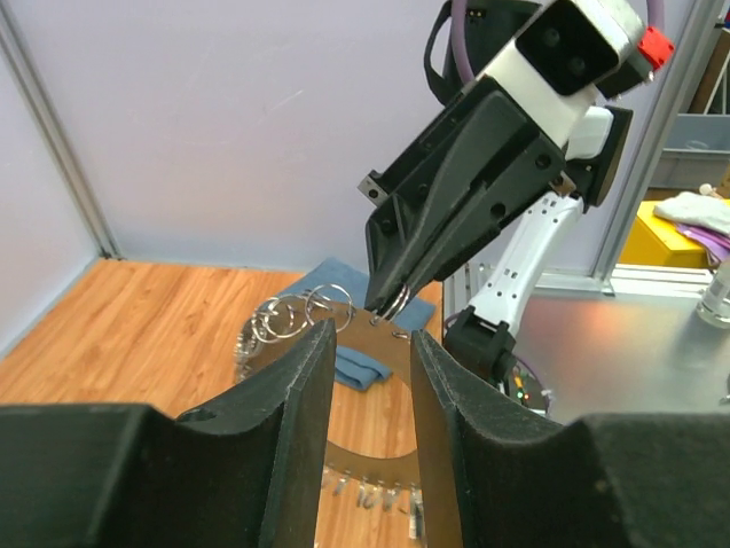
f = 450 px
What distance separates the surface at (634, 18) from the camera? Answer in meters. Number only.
0.192
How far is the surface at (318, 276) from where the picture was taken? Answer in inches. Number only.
32.6
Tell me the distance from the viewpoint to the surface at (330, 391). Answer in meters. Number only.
0.134
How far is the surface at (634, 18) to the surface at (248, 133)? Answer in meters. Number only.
0.686
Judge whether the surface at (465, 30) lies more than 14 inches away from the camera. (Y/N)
N.
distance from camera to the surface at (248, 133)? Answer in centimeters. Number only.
78.3
